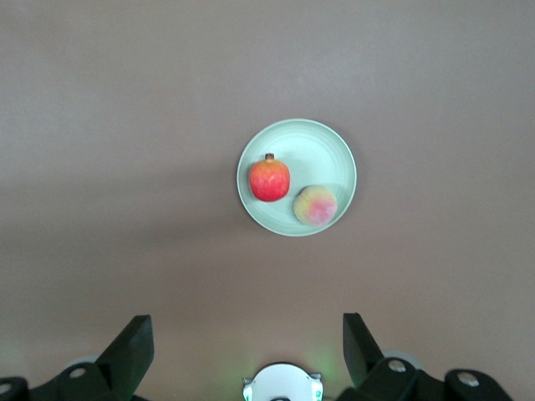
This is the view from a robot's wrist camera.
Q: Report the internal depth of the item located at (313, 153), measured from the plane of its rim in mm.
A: 16
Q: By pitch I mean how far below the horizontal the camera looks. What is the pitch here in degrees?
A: 75
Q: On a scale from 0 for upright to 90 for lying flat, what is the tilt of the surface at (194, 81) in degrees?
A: 90
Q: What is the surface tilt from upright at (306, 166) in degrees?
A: 89
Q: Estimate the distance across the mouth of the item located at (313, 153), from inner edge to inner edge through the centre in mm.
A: 214
